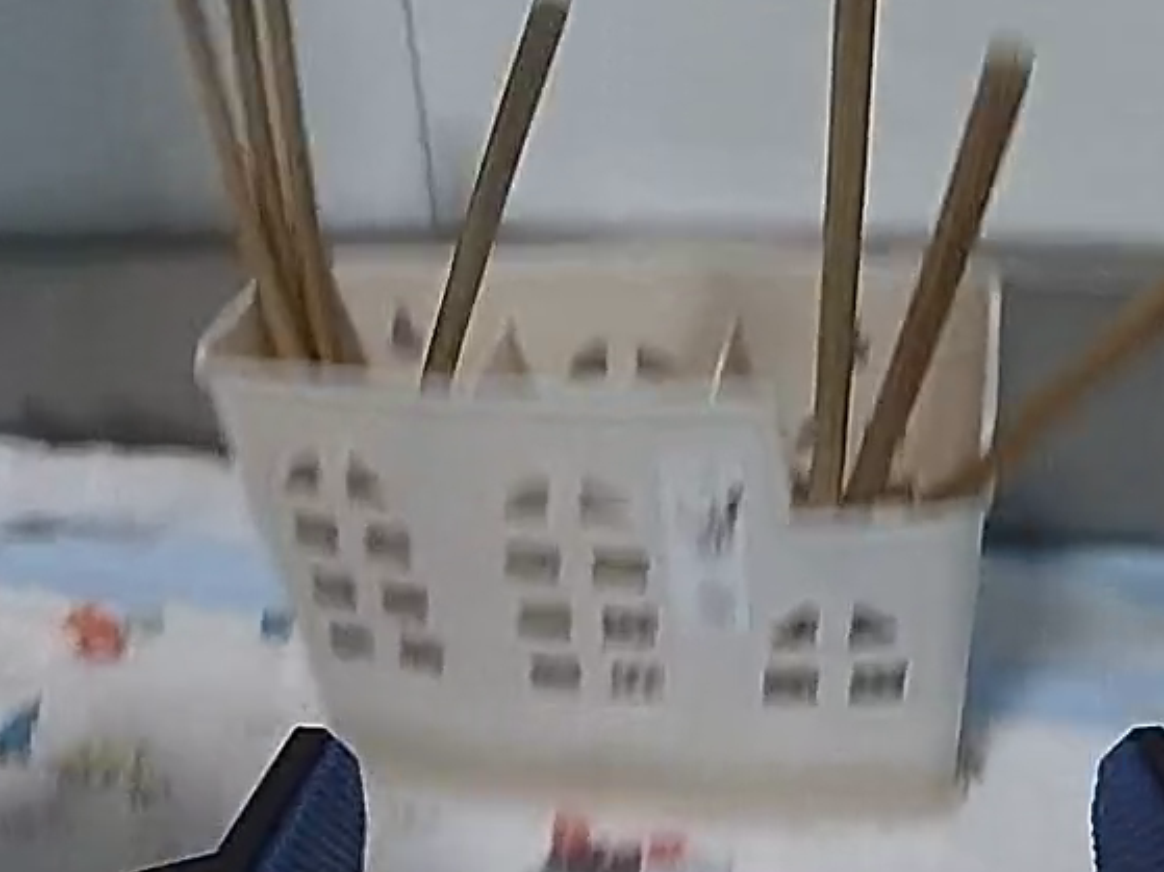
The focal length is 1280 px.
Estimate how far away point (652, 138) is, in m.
0.414
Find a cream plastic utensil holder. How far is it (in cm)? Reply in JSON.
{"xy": [542, 569], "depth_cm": 31.0}
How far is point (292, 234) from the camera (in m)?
0.333
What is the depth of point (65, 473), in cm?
46.9
